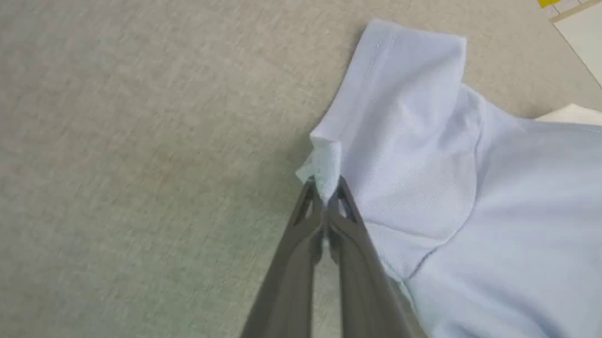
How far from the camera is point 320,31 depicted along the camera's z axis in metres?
0.15

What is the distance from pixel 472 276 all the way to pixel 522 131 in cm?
12.1

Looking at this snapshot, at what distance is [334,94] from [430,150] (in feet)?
0.22

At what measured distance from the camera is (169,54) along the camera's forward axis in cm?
12.6

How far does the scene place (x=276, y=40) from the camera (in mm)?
143

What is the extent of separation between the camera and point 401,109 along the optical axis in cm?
14.2

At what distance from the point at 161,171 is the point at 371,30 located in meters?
0.14

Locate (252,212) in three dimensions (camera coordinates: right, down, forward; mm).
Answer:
(-23, 21, 132)

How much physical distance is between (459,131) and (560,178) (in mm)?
83

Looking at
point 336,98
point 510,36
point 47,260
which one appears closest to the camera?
point 47,260

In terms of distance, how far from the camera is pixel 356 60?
15.5cm

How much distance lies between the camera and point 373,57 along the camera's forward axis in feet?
0.52

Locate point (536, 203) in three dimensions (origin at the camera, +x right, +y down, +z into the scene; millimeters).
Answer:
(168, 25, 184)

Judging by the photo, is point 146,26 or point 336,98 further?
point 336,98

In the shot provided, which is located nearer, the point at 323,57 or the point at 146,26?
the point at 146,26

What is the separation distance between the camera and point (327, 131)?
0.480 feet

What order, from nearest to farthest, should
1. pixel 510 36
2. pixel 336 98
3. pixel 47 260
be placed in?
1. pixel 47 260
2. pixel 336 98
3. pixel 510 36

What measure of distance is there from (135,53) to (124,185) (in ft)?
0.19

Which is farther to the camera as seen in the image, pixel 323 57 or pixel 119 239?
pixel 323 57

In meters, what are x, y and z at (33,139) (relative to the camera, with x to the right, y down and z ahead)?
(-0.105, -0.012, 0.108)

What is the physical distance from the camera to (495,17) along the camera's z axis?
0.21 metres

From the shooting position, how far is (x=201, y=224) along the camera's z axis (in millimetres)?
125

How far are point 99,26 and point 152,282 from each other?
0.11 metres
